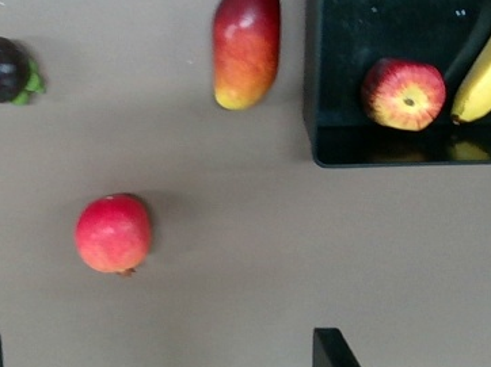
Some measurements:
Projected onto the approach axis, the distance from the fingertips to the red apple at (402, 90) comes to 32cm.
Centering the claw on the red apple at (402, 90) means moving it 20cm to the right and 8cm up.
